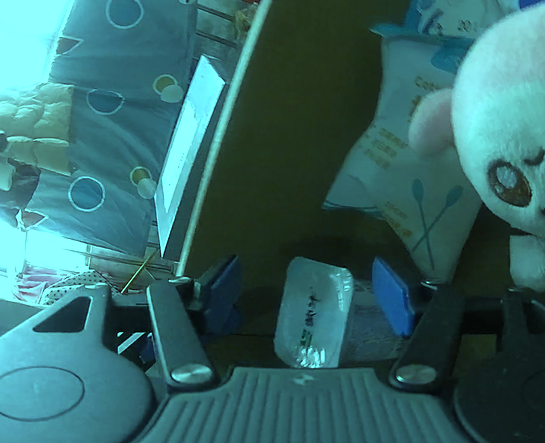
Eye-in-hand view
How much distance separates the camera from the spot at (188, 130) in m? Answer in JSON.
{"value_m": 1.12}
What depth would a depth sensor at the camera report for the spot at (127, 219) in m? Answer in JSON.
{"value_m": 2.32}
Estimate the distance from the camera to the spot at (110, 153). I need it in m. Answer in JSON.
{"value_m": 2.11}
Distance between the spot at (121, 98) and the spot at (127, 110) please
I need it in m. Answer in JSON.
{"value_m": 0.08}
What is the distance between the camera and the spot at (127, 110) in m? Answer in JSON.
{"value_m": 2.05}
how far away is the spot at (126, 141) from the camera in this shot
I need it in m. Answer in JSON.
{"value_m": 2.12}
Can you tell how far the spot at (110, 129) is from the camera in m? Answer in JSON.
{"value_m": 2.05}
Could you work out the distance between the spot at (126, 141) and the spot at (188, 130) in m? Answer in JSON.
{"value_m": 1.19}
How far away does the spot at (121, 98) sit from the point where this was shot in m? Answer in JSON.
{"value_m": 2.00}
